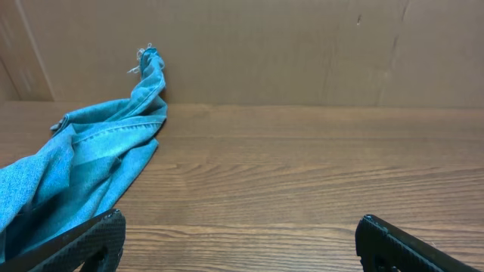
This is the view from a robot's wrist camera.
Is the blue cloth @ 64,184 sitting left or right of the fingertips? left
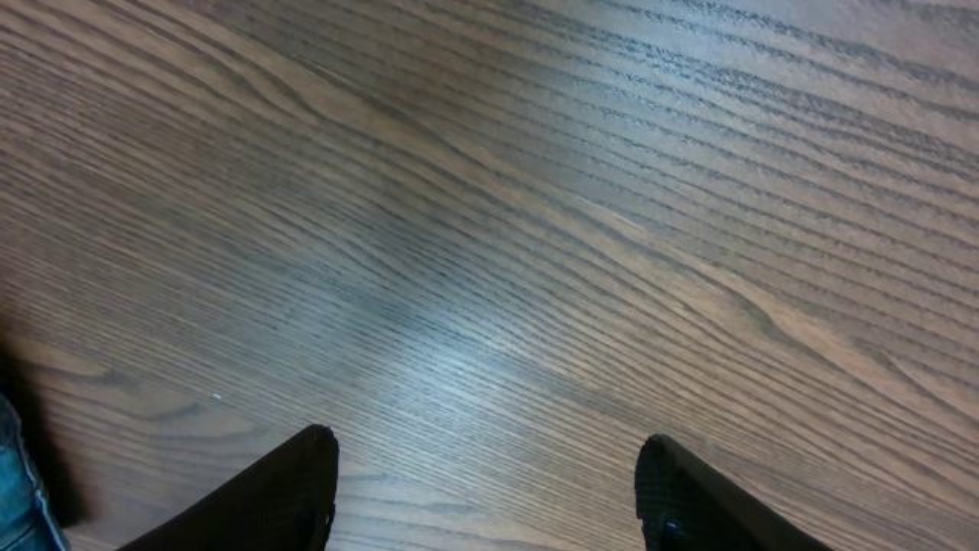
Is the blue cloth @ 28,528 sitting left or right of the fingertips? left
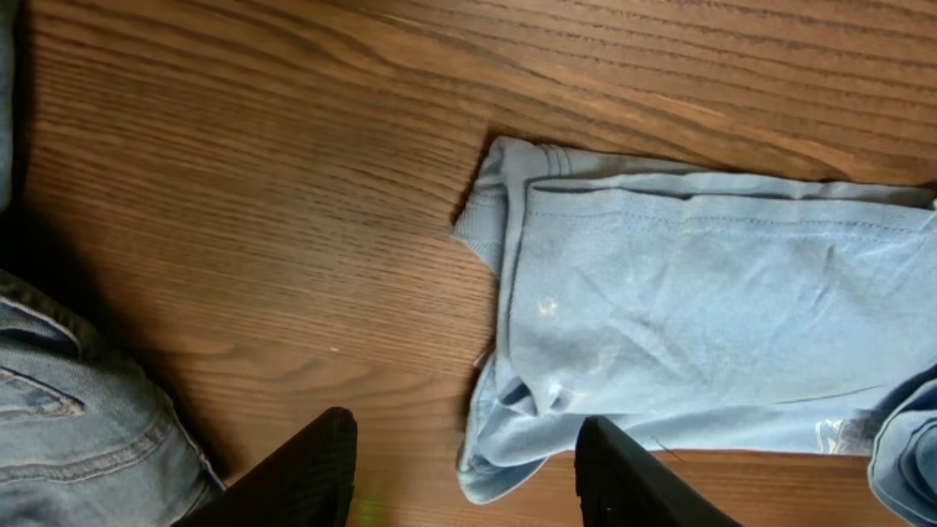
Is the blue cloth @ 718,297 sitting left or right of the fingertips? right
